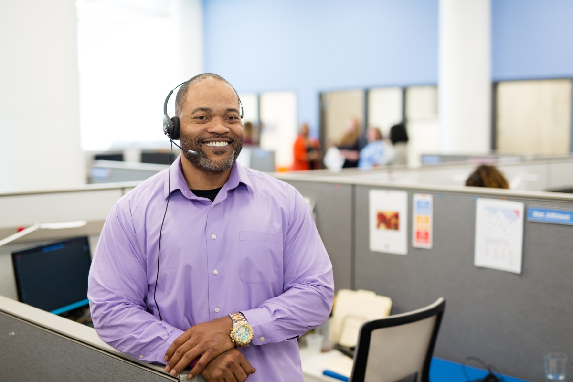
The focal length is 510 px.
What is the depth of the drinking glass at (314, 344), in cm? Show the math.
Opposite edges: (305, 338), (323, 338)
True size: about 7.0 cm
Apparent size = 323 - 305 = 18 px
Depth = focal length * true size / apparent size = 510 * 7.0 / 18 = 198.3 cm
